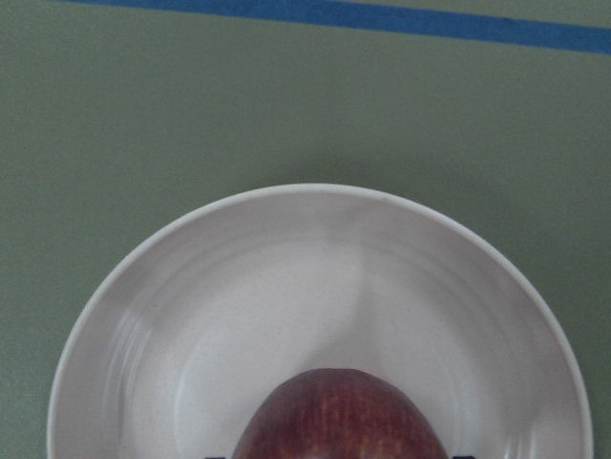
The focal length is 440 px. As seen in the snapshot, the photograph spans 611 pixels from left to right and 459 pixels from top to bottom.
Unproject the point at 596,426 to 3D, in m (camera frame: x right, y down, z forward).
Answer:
(0.121, 0.081, 0.183)

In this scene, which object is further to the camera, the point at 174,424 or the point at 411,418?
the point at 174,424

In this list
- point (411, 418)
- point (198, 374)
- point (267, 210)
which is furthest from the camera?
point (198, 374)

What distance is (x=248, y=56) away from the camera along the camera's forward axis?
0.597 ft

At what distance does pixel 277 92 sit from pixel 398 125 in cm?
5.1

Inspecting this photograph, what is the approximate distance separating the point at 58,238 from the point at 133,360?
0.203 ft

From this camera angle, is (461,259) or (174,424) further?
(174,424)

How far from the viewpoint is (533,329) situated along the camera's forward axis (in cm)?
16.1

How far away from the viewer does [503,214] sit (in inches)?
7.09

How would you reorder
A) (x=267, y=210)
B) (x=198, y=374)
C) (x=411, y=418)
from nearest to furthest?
1. (x=411, y=418)
2. (x=267, y=210)
3. (x=198, y=374)

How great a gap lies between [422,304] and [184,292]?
9.7 centimetres

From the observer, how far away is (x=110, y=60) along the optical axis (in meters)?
0.185

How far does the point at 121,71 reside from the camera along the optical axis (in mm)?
185

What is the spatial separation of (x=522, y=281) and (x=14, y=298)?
209mm

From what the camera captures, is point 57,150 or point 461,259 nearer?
point 461,259

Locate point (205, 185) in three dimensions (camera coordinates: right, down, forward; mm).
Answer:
(-42, -19, 187)

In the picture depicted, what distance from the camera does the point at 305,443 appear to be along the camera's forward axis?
5.03 inches

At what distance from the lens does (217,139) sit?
0.185m

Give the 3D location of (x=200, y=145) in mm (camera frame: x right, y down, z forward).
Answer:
(-44, -36, 186)

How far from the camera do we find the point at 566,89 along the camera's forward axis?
0.577 ft

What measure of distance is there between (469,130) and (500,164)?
1.9cm

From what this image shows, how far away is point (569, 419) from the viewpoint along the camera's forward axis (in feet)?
0.527

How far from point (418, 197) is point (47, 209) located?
0.520 feet
